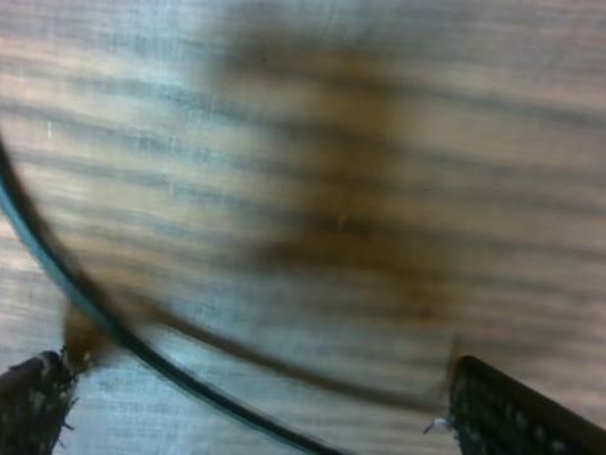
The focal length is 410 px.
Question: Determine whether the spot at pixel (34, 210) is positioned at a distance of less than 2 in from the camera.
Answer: no

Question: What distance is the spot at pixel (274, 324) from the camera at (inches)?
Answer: 3.8 in

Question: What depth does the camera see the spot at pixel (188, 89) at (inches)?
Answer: 3.1 in

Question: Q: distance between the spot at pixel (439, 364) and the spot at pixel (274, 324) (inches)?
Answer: 1.6 in

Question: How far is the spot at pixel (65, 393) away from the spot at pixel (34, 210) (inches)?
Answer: 1.6 in

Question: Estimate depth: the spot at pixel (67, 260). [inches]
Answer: 3.5 in

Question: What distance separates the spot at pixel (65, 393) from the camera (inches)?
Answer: 3.5 in

